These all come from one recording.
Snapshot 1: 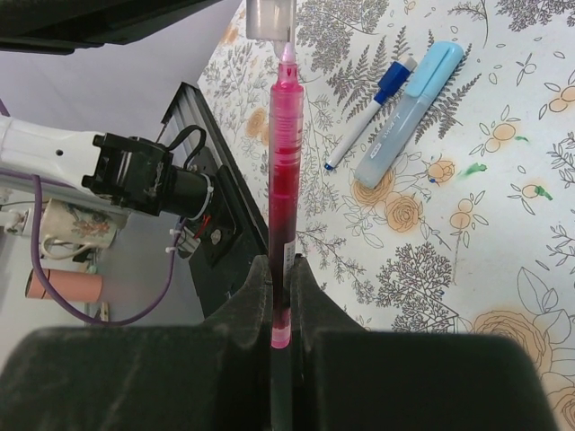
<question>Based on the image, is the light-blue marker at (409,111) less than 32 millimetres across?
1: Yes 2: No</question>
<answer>1</answer>
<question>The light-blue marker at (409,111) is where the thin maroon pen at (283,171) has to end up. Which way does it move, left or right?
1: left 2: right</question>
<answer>2</answer>
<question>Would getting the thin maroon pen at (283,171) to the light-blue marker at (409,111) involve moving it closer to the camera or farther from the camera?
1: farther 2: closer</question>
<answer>1</answer>
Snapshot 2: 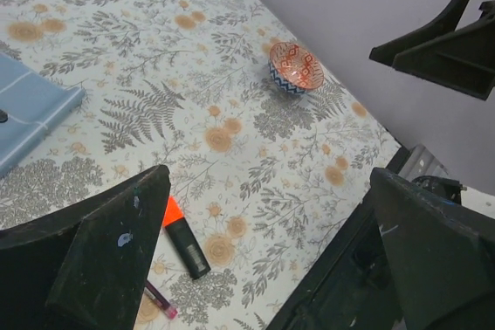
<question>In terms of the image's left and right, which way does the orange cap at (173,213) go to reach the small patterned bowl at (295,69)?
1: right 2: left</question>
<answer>1</answer>
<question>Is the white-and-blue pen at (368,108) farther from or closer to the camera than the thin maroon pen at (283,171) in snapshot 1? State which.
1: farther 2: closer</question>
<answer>1</answer>
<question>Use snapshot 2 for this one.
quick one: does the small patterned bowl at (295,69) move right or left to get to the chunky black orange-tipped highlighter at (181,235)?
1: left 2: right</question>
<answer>1</answer>
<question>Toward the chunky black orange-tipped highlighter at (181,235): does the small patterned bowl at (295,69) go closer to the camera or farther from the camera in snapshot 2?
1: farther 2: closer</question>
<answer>2</answer>
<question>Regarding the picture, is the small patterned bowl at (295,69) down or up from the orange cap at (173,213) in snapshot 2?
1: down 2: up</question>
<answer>2</answer>
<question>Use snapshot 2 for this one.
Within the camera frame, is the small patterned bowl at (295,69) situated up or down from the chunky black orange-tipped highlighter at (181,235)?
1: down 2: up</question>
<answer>2</answer>
